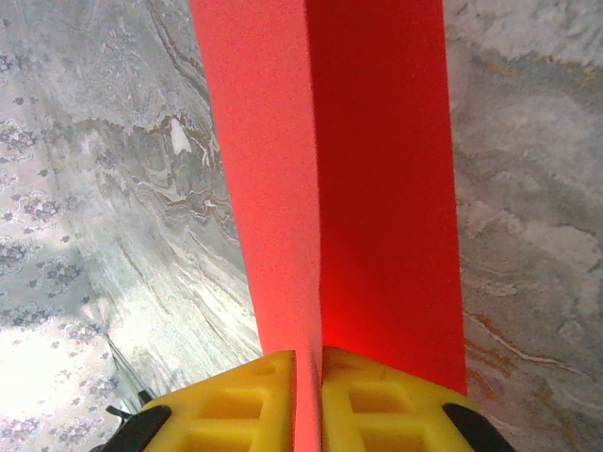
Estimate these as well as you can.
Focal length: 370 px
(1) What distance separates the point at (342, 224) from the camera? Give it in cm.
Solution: ~9.1 cm
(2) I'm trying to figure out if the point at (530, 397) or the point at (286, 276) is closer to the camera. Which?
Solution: The point at (530, 397)
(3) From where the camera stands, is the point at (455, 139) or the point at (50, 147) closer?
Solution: The point at (455, 139)
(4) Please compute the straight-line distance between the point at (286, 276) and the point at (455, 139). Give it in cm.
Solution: ~7.8 cm
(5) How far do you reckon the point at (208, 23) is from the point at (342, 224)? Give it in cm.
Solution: ~9.2 cm
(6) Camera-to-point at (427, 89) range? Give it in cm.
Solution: ~7.5 cm
